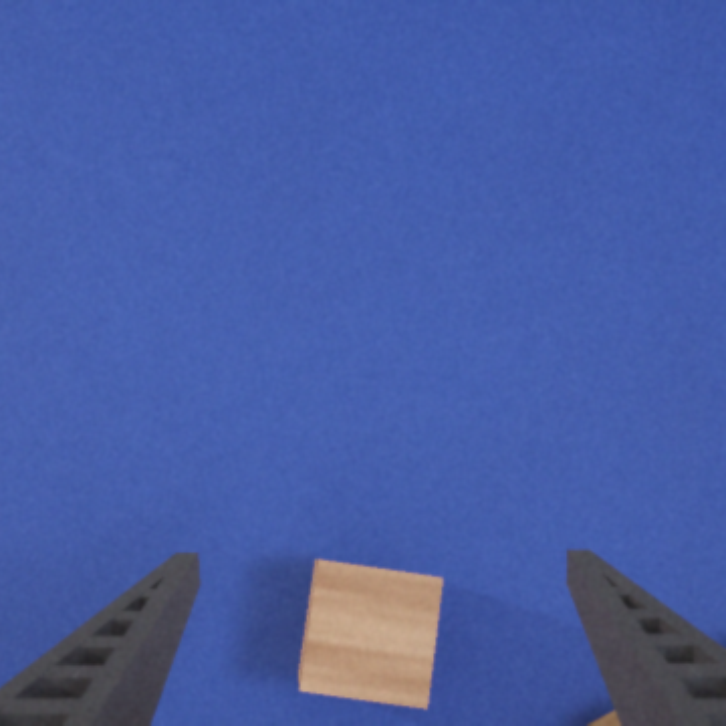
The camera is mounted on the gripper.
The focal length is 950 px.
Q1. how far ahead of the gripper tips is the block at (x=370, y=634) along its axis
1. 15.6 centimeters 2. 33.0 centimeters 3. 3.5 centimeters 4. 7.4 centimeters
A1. 4. 7.4 centimeters

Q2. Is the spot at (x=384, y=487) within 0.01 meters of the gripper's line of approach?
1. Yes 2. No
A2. 2. No

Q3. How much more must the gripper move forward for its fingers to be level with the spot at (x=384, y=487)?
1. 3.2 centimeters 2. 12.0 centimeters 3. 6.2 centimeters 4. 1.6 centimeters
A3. 2. 12.0 centimeters

